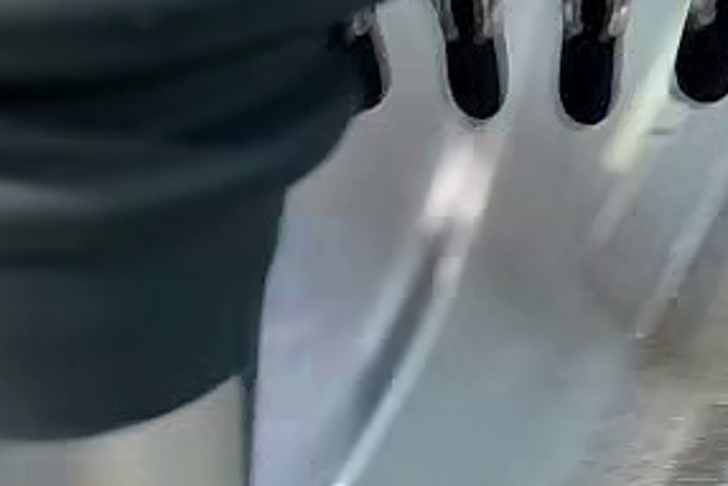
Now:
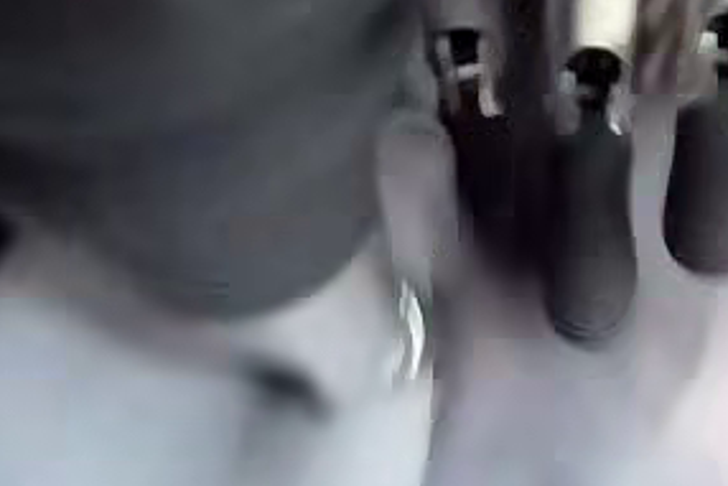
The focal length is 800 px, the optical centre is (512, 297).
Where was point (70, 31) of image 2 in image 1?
on the gripper
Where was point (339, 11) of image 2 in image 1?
on the gripper
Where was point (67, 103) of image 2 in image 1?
on the gripper
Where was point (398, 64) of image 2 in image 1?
on the gripper
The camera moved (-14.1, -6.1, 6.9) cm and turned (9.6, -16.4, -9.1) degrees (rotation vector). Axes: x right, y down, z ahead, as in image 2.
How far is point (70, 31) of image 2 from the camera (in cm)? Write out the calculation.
Match in image 1: it moves with the camera, so can't triangulate
Estimated depth ≈ 5.5 cm
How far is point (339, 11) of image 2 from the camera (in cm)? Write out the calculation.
Match in image 1: it moves with the camera, so can't triangulate
Estimated depth ≈ 6.3 cm
